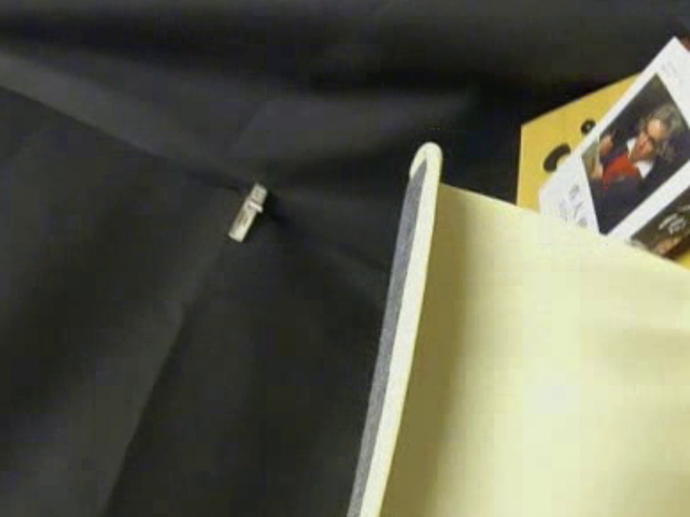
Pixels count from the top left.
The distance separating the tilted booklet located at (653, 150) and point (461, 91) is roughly four hundred one millimetres.
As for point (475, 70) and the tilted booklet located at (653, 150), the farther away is point (475, 70).
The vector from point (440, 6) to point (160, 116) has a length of four hundred forty-three millimetres.
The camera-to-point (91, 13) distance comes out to seven hundred thirty-five millimetres.
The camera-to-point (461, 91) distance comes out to eight hundred millimetres.
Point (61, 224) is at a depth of seven hundred fifty-two millimetres.
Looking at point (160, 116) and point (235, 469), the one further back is point (160, 116).
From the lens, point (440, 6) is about six hundred eighty-seven millimetres away.
